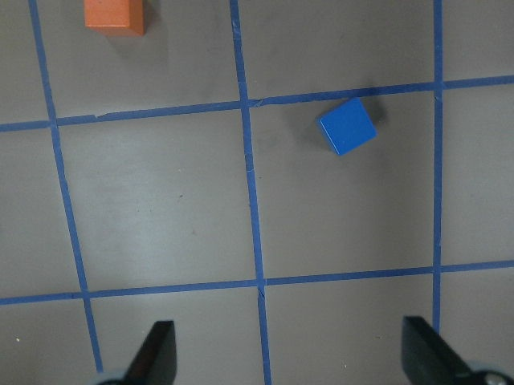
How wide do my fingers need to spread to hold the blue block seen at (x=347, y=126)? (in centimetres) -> 5 cm
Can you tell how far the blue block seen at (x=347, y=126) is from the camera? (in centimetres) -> 42 cm
